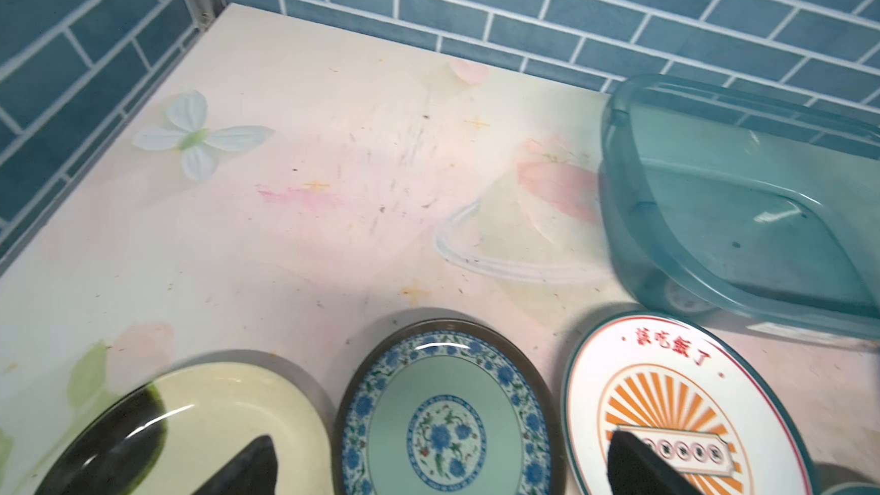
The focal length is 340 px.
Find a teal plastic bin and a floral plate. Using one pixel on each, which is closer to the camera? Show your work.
Teal plastic bin: pixel (771, 206), depth ≈ 41.2 cm
Floral plate: pixel (448, 433), depth ≈ 23.4 cm
Depths: 23.4 < 41.2
Closer to the camera: floral plate
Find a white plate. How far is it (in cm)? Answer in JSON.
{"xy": [657, 380], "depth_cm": 28.0}
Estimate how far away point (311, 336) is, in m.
0.253
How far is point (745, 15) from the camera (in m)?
0.411
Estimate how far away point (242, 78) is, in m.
0.377
